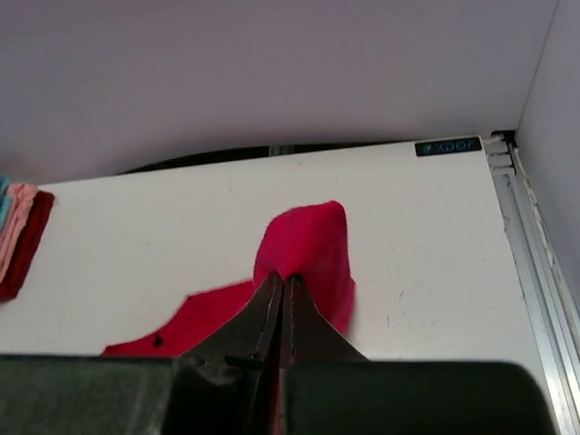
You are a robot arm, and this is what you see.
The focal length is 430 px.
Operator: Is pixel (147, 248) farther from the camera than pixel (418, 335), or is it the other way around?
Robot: pixel (147, 248)
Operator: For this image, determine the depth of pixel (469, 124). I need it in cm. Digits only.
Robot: 73.5
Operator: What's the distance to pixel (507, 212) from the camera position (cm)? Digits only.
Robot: 66.5
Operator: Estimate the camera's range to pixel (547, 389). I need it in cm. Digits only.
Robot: 51.6
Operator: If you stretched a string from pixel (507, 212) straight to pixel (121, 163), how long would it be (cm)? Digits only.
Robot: 73.3
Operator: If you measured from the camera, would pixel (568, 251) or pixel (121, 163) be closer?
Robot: pixel (568, 251)
